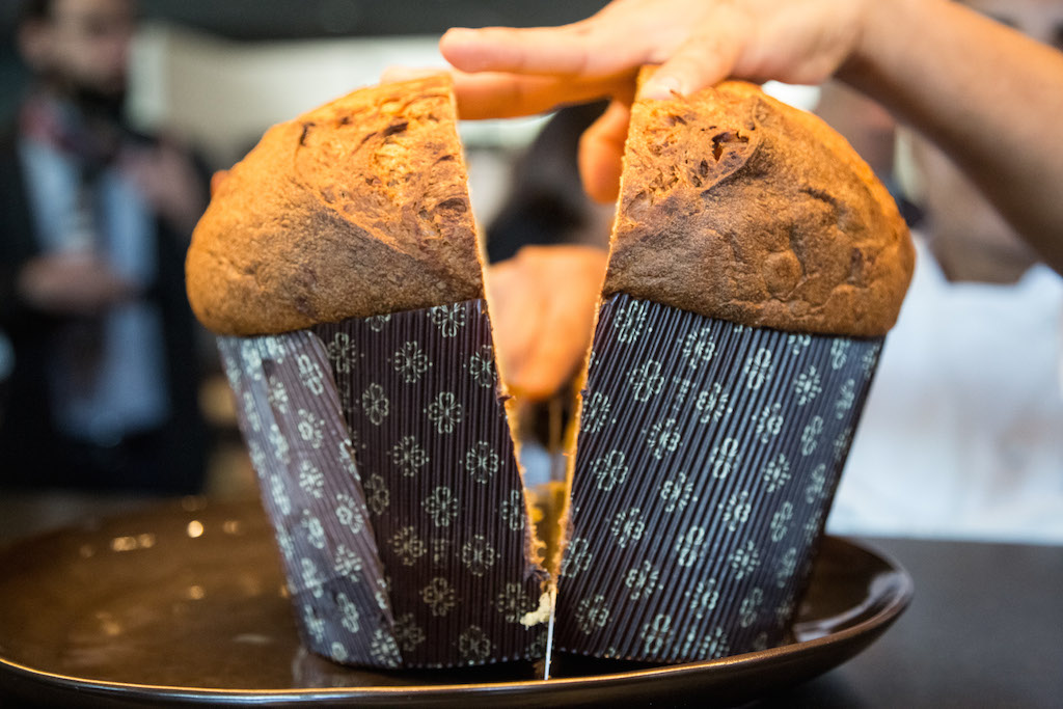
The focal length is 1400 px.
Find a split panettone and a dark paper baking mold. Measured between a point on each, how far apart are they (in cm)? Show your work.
Split panettone: pixel (655, 379), depth ≈ 41.0 cm
Dark paper baking mold: pixel (703, 480), depth ≈ 42.5 cm
Gap in the image plane ≈ 3.5 cm
Depth gap = 42.5 − 41.0 = 1.5 cm
Total distance = √(gap in the image plane² + depth gap²) = √(3.5² + 1.5²) = 3.8 cm
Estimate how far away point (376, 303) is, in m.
0.409
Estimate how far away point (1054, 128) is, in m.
0.502
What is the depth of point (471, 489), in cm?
41.9
